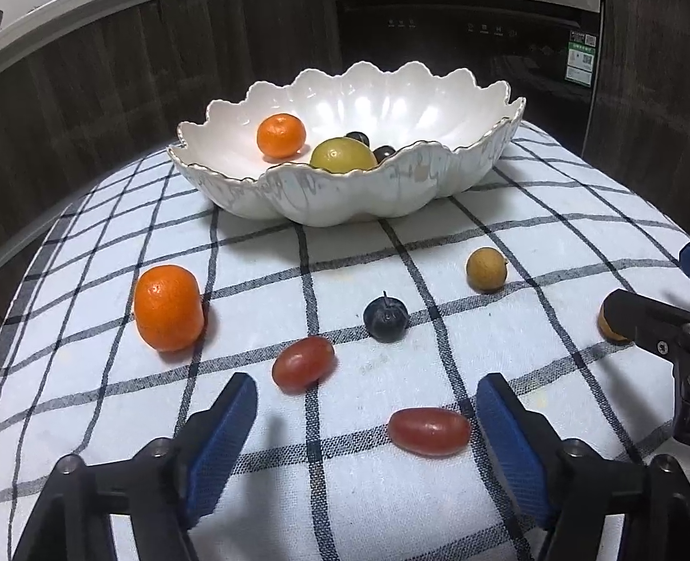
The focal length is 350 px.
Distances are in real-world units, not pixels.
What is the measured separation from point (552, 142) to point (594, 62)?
225 millimetres

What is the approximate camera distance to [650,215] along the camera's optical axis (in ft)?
0.66

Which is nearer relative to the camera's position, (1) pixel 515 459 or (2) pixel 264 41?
(1) pixel 515 459

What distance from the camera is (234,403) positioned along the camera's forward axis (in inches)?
3.74

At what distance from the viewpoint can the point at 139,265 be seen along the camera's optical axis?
0.23m

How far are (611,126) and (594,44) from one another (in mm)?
131

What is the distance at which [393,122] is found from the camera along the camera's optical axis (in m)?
0.34

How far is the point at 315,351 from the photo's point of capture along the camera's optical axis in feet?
0.48

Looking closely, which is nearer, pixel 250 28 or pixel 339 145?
pixel 339 145

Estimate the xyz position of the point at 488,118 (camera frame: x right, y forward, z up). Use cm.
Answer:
(12.1, 25.9, 13.9)

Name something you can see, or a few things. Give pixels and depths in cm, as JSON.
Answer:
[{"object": "dark plum", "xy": [385, 319], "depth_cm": 15.8}, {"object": "tan longan", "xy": [486, 269], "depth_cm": 16.8}, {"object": "white scalloped bowl", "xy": [427, 181], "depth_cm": 17.6}, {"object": "yellow-green fruit", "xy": [342, 156], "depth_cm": 20.9}, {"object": "checked cloth", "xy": [347, 525], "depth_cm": 10.2}]

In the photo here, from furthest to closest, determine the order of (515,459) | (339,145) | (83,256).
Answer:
1. (83,256)
2. (339,145)
3. (515,459)

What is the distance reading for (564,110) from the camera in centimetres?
43.7

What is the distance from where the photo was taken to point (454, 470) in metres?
0.11

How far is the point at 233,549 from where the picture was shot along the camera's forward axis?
95 mm

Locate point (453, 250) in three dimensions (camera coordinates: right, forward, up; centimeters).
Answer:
(6.6, 20.5, 1.8)

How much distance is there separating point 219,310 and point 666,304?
213 millimetres

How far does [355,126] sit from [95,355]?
0.32 m
